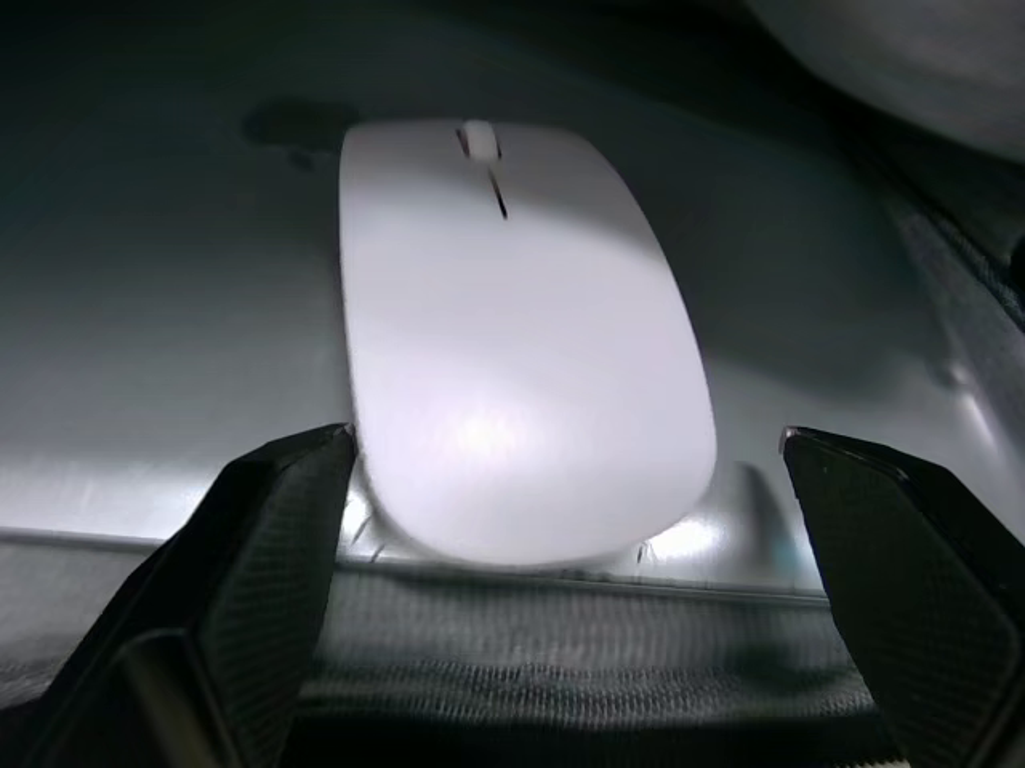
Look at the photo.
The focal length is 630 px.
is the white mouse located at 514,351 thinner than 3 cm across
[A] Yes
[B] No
B
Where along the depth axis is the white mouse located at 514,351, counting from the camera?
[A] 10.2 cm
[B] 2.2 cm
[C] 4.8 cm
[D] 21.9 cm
A
